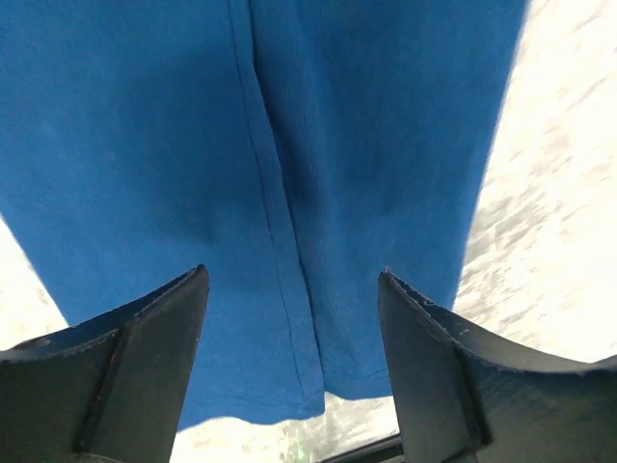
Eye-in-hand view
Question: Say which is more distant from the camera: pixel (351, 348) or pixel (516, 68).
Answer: pixel (351, 348)

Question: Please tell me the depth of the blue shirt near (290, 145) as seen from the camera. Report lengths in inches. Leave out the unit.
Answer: 5.8

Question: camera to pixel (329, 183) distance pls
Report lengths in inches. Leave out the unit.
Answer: 6.2

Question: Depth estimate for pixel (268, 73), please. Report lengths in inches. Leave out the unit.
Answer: 5.2

